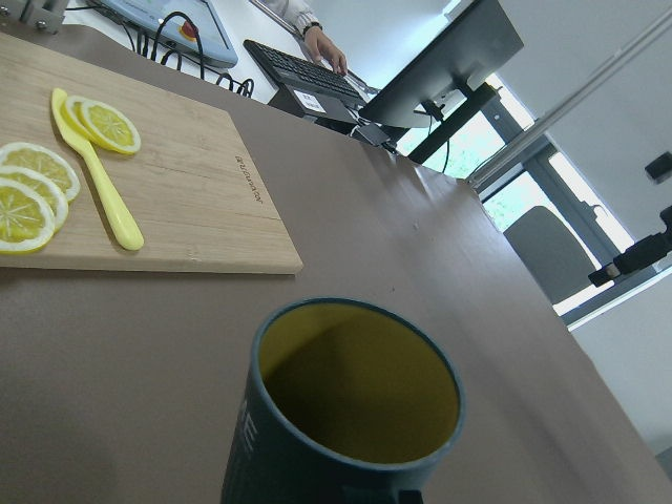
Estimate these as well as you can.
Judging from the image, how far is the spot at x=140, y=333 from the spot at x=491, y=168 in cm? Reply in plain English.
The estimated distance from the spot at x=491, y=168 to the spot at x=140, y=333 is 121.6 centimetres.

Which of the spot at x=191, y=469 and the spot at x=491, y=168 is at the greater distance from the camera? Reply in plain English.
When the spot at x=191, y=469 and the spot at x=491, y=168 are compared by camera distance, the farther is the spot at x=491, y=168.

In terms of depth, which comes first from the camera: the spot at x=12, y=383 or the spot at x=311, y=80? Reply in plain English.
Of the spot at x=12, y=383 and the spot at x=311, y=80, nearest the camera position is the spot at x=12, y=383.

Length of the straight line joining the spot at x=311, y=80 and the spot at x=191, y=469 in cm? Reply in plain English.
The Euclidean distance from the spot at x=311, y=80 to the spot at x=191, y=469 measures 107.3 centimetres.

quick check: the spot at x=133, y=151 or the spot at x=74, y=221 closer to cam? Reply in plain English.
Of the two, the spot at x=133, y=151 and the spot at x=74, y=221, the one nearest the camera is the spot at x=74, y=221.

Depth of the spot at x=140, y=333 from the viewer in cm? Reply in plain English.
Measured from the camera, the spot at x=140, y=333 is 35.9 centimetres away.

